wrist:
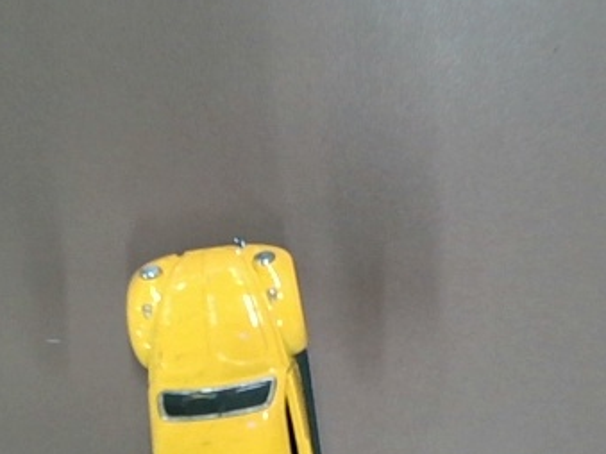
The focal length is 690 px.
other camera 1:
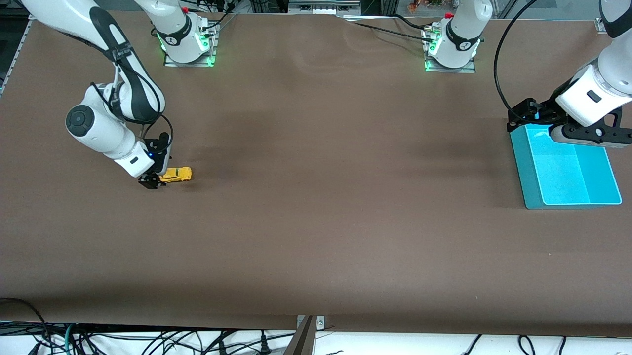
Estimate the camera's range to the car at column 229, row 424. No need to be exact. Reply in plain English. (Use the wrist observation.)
The depth at the car at column 229, row 424 is 6 inches.
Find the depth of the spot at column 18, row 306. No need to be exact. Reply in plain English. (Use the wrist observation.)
The depth of the spot at column 18, row 306 is 8 inches.
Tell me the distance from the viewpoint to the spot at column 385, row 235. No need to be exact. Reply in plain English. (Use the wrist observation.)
The spot at column 385, row 235 sits 8 inches from the camera.
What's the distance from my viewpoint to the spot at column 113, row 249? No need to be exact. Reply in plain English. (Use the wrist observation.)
The depth of the spot at column 113, row 249 is 8 inches.
